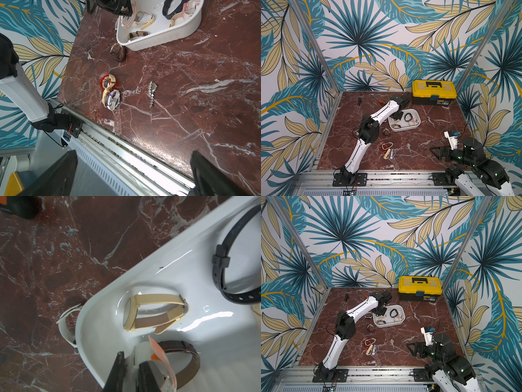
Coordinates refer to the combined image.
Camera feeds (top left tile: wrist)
Tool frame: the white-and-orange watch at <129, 20>'s up/down offset from the tool axis?
A. 4.1 inches down
B. 4.1 inches up
Answer: B
Give the depth of the white-and-orange watch at <129, 20> relative to the camera.
A. 15.4 inches
B. 8.7 inches
Answer: A
Looking at the image, how far left or right of the fingertips is the white-and-orange watch at <129, 20>?
Answer: 0.3 inches left
